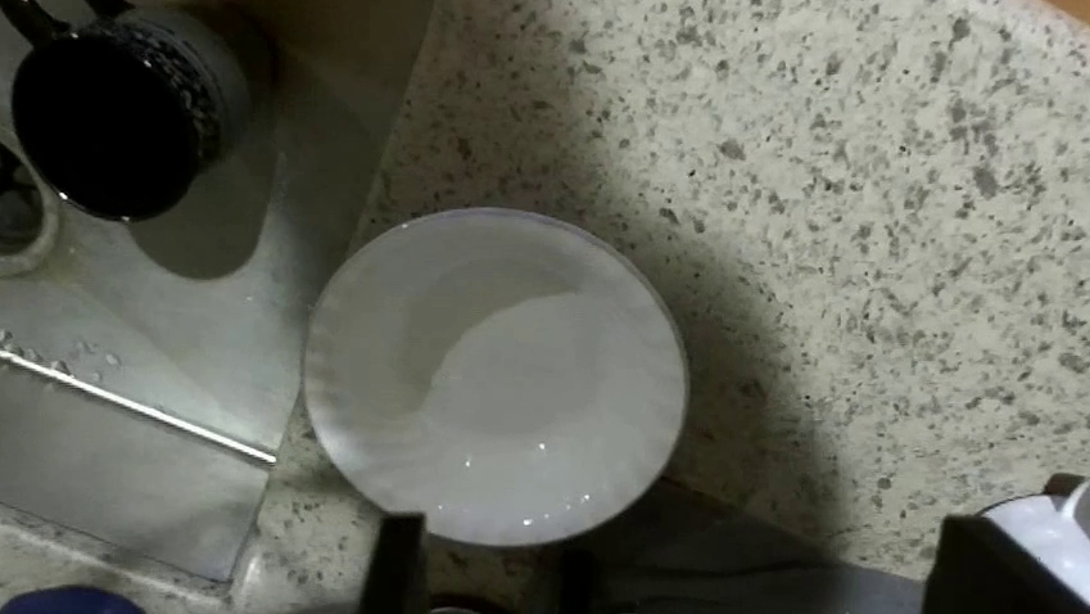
Measured across, the white bowl comes to 18 centimeters.
Measured from the camera, the white bowl is 47 centimeters away.
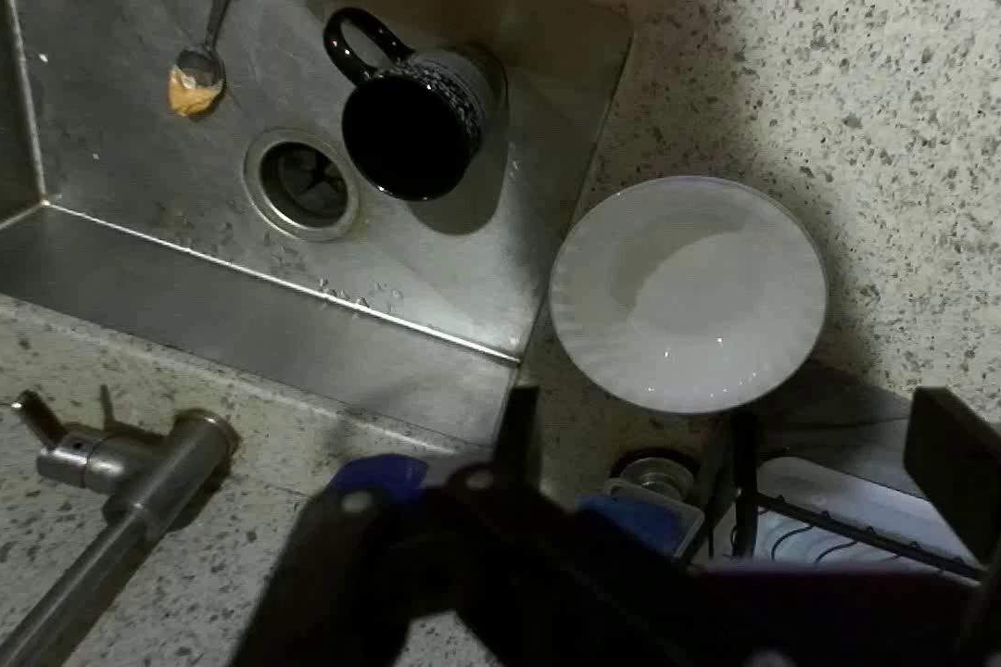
Measured from the camera, the white bowl is 48 centimeters away.
